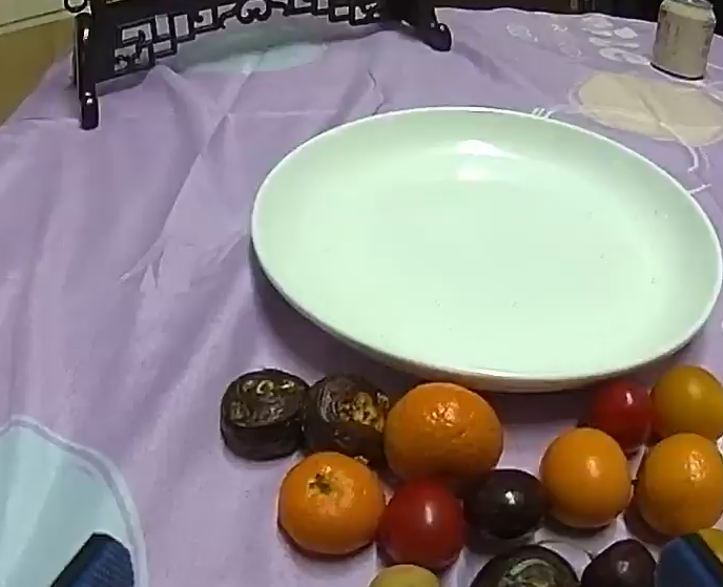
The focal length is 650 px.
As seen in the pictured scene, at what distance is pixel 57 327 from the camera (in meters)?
0.321

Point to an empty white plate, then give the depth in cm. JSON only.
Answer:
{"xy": [486, 248], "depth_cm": 35.8}

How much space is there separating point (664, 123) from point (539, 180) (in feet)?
0.642

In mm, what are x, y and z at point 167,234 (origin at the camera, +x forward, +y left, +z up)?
(383, 118, 37)

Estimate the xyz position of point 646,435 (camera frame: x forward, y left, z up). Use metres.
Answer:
(0.243, -0.117, -0.057)

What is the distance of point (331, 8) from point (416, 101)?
21.4 cm

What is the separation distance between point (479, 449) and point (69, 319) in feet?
0.751

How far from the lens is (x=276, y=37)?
2.212ft

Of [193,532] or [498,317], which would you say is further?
[498,317]

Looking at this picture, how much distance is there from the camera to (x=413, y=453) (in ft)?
0.742

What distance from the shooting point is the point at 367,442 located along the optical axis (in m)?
0.243

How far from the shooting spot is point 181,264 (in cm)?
36.2

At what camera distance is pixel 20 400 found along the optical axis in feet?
0.914

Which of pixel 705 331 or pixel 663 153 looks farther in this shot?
pixel 663 153

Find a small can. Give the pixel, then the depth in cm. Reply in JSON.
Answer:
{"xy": [682, 35], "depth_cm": 59.8}

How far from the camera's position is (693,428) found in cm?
24.0

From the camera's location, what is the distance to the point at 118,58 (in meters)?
0.591

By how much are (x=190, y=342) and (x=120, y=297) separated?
0.068 m

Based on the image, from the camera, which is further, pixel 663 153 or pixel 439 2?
pixel 439 2
